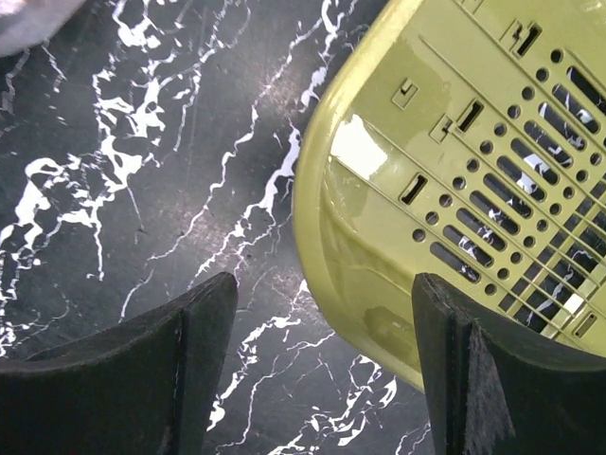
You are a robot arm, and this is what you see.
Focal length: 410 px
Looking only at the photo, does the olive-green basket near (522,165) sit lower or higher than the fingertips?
higher

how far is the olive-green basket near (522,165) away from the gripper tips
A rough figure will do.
9in

